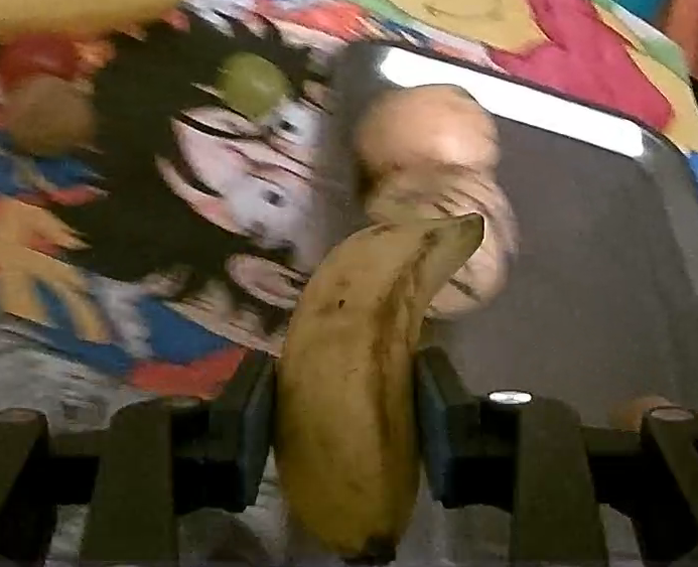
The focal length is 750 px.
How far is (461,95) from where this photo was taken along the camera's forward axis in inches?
10.73

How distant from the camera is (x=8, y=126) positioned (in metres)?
0.225

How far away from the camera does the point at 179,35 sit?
313 mm

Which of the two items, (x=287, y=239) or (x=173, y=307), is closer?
(x=173, y=307)

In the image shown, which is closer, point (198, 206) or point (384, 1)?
point (198, 206)

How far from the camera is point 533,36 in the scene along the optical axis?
0.468 m

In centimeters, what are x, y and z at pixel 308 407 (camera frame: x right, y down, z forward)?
(-0.7, 2.2, 13.1)

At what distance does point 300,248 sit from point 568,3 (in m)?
0.379

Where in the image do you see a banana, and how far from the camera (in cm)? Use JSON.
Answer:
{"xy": [357, 387], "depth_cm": 12.9}

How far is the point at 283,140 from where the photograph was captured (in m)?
0.296

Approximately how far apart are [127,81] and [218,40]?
59mm

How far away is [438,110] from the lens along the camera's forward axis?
267 mm

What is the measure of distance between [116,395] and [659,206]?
28.8 centimetres

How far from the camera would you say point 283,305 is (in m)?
0.244

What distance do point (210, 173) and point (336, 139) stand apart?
0.190 feet

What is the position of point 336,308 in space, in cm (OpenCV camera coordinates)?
(-0.2, 0.5, 14.2)

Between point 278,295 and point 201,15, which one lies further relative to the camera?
point 201,15

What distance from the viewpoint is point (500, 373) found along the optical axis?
26.0cm
